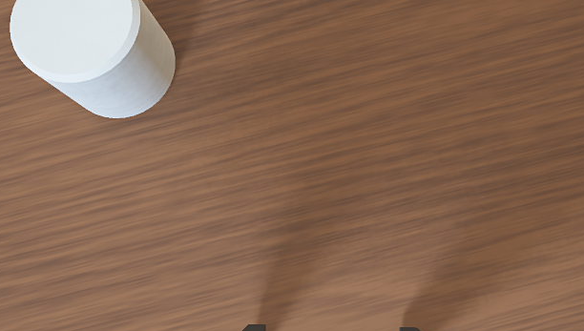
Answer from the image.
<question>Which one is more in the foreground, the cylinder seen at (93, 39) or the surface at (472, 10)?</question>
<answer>The cylinder seen at (93, 39).</answer>
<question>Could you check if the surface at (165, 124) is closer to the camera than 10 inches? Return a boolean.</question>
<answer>True</answer>
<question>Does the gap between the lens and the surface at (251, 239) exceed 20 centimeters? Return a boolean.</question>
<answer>False</answer>
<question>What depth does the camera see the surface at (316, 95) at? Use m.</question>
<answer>Approx. 0.147 meters.</answer>
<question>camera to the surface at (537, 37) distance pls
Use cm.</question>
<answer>Approx. 14.5 centimeters.</answer>
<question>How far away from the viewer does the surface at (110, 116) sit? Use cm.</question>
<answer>Approx. 14.8 centimeters.</answer>
